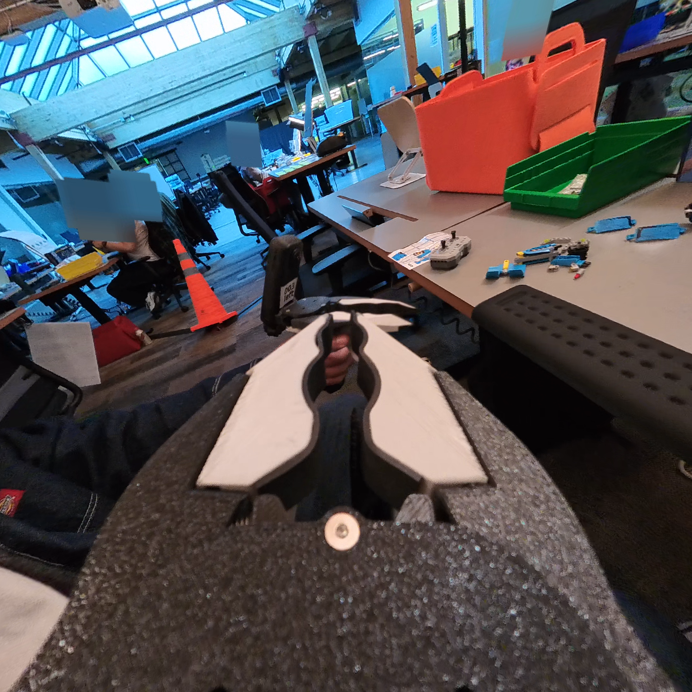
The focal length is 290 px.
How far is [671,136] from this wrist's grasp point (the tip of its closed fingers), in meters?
0.88

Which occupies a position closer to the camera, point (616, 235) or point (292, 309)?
point (292, 309)

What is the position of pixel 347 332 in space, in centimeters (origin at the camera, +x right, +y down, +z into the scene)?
(0.1, -1.5, 32.6)

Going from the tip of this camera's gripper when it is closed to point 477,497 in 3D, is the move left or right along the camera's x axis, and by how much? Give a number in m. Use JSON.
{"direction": "right", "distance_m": 0.028}

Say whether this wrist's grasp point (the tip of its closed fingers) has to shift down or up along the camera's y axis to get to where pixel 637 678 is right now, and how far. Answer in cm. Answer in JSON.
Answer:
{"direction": "down", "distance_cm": 6.0}

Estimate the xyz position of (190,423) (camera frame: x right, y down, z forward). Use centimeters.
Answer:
(-4.1, 2.1, 7.8)

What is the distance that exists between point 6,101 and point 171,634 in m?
8.28

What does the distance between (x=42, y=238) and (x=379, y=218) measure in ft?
11.53

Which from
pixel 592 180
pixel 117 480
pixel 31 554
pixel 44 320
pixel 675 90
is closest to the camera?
pixel 31 554

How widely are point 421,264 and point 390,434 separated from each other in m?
0.67

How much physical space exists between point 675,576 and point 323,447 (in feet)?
2.83

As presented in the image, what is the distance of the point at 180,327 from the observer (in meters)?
2.78

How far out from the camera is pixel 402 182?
136.3cm

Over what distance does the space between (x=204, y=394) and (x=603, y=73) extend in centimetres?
162.6

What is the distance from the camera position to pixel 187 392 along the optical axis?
1.572ft

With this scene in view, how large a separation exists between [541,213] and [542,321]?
1.518 ft

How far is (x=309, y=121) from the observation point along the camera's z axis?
2.89 metres

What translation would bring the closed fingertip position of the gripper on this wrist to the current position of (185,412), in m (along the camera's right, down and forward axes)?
(-0.243, 0.116, 0.290)

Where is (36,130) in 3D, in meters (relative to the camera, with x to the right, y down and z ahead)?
(-5.296, -3.688, 4.964)

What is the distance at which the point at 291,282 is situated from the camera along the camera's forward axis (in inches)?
14.16

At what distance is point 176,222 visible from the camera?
326.7 cm

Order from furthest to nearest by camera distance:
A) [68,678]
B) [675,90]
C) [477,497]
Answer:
[675,90], [477,497], [68,678]

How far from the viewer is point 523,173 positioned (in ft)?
2.42

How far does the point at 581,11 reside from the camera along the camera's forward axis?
42.26 inches

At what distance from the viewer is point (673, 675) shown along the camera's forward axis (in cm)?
29.7

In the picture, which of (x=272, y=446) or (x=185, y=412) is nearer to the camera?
(x=272, y=446)

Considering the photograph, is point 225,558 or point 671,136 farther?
point 671,136
